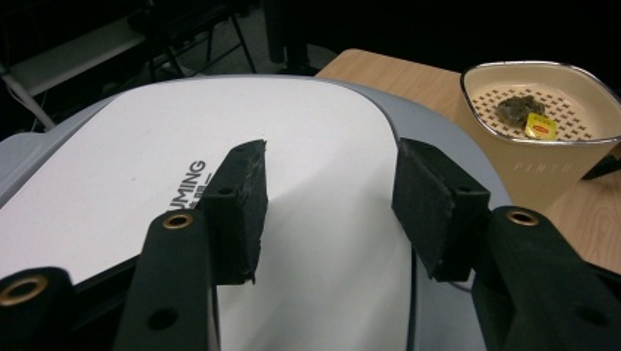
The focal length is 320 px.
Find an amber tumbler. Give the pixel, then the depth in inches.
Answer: No amber tumbler in this image
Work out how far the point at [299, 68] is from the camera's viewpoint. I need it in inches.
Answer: 67.6 inches
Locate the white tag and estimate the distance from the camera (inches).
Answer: Can't see any white tag
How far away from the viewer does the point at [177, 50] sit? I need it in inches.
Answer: 87.1 inches
